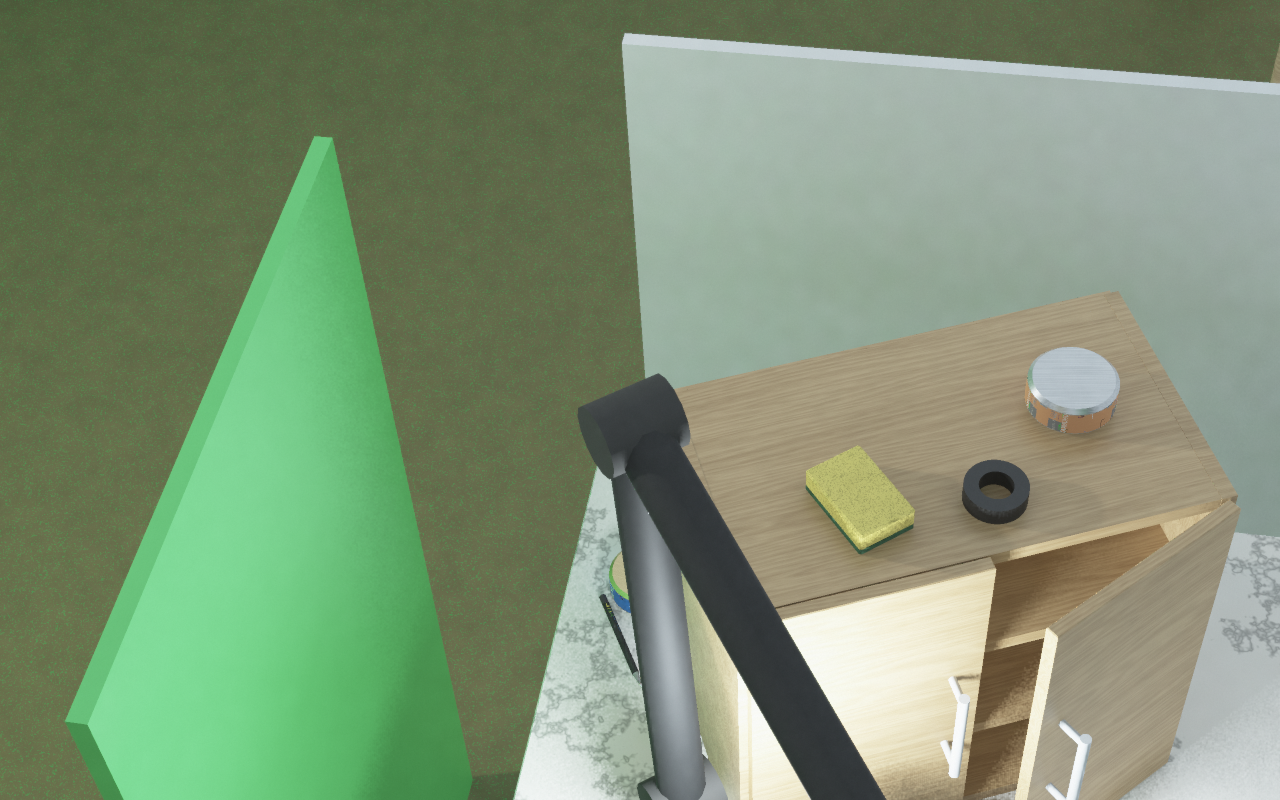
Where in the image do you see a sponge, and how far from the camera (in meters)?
(859, 499), 1.785 meters

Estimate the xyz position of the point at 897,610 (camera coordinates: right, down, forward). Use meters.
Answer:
(0.228, 0.187, 1.771)

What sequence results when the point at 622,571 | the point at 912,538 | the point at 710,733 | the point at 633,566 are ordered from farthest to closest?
1. the point at 622,571
2. the point at 710,733
3. the point at 912,538
4. the point at 633,566

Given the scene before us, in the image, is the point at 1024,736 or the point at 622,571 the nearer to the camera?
the point at 1024,736

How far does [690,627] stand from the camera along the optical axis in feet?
6.76

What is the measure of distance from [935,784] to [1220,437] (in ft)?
2.91

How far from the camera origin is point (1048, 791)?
76.47 inches

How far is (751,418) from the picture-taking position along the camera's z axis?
188.9cm

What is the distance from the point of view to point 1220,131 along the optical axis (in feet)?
7.54

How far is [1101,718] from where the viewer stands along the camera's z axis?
190.7cm

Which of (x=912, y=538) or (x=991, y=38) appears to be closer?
(x=912, y=538)

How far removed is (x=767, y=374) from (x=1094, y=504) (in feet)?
1.10

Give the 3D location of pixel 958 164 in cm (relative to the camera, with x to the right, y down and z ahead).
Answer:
(38.4, -28.4, 240.8)

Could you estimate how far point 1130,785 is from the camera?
82.40 inches

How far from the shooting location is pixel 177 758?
6.104 feet

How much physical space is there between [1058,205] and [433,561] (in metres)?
1.40

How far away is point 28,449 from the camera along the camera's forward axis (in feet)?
11.86

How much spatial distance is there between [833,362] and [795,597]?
28.0cm
